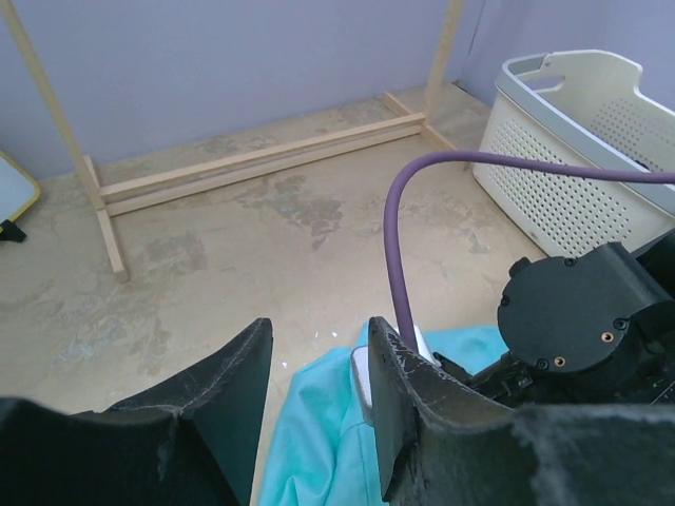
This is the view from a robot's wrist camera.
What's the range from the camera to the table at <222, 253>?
Approximately 574 millimetres.
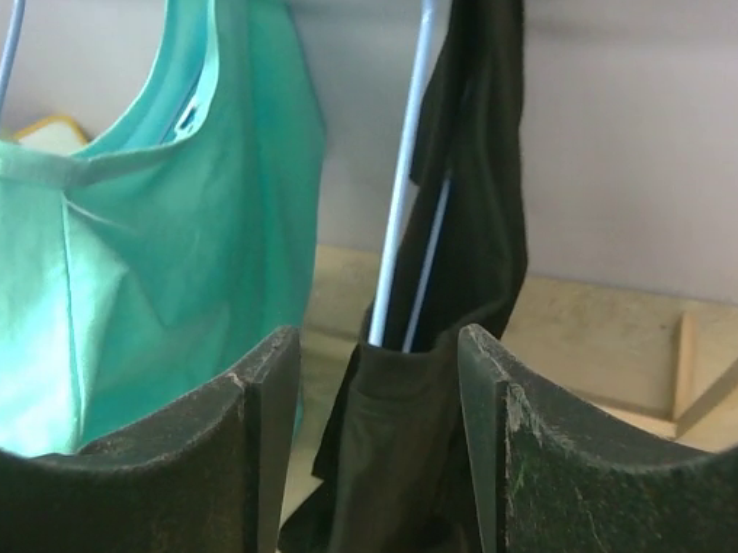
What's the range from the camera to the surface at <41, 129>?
Approximately 692 millimetres.
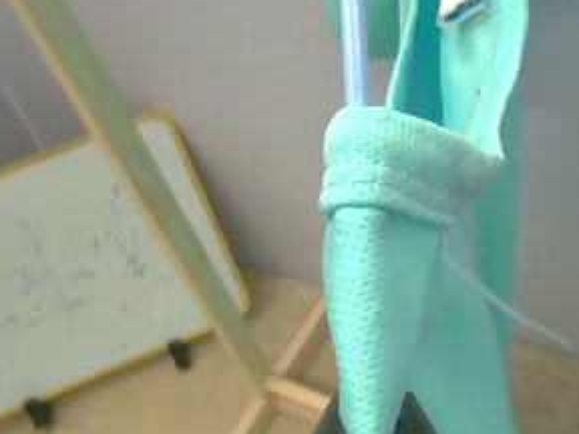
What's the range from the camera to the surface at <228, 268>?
Approximately 779 millimetres.
